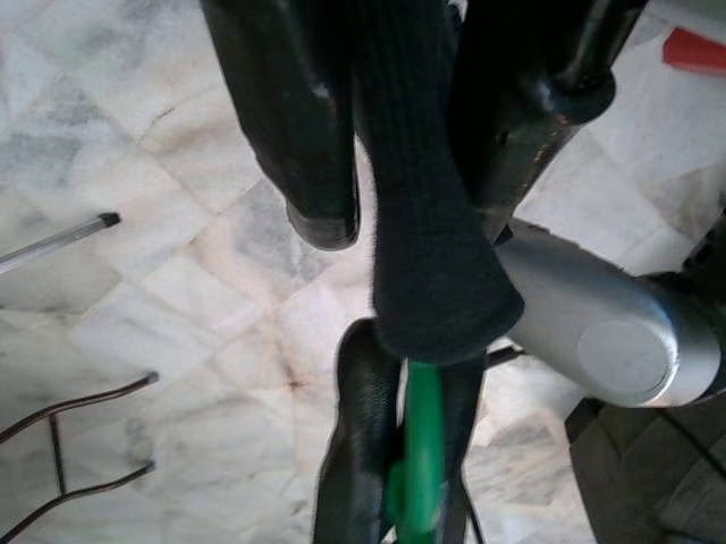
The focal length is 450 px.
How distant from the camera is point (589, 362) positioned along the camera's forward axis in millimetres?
291

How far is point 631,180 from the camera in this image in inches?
38.08

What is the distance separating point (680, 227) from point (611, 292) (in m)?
0.968

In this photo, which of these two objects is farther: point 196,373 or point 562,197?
point 196,373

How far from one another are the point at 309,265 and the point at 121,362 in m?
0.544

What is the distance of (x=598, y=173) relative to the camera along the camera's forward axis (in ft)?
3.131

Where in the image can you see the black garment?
(425, 226)

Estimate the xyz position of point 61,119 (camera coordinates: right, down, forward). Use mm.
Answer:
(-531, -283, 795)

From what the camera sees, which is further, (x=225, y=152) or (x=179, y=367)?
(x=179, y=367)

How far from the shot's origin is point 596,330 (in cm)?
28.2

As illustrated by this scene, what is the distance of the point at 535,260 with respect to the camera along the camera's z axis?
311 millimetres

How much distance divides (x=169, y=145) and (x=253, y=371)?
0.601 metres

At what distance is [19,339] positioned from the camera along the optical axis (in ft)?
3.442

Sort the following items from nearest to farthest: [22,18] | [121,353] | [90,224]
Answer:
1. [22,18]
2. [90,224]
3. [121,353]

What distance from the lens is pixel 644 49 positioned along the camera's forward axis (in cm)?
83.0

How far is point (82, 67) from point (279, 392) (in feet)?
2.818

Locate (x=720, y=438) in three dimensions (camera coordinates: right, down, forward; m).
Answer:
(0.722, 0.320, 0.892)

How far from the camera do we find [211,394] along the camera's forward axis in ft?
3.987
